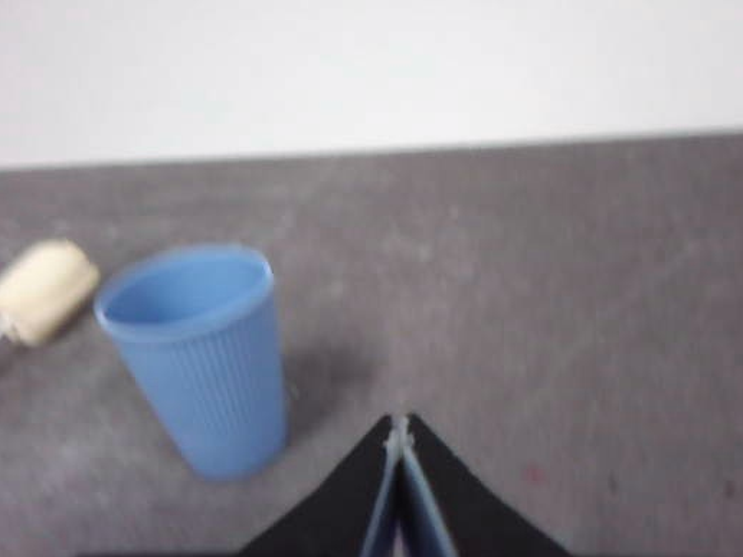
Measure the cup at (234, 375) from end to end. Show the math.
Physical span: about 12.2 cm
Opposite edges: (160, 255), (280, 449)
Apparent span = sqrt((280 - 160)^2 + (449 - 255)^2) = 228 px
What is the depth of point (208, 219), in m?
0.65
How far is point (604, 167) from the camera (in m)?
0.67
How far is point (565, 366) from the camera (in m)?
0.40
